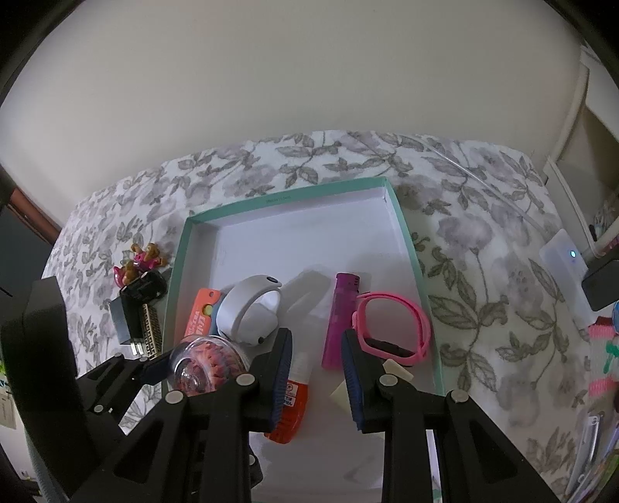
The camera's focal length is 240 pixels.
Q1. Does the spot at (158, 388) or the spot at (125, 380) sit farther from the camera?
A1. the spot at (158, 388)

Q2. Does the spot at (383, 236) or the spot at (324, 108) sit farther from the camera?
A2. the spot at (324, 108)

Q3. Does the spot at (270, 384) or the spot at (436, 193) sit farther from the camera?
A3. the spot at (436, 193)

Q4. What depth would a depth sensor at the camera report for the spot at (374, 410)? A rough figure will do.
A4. 3 in

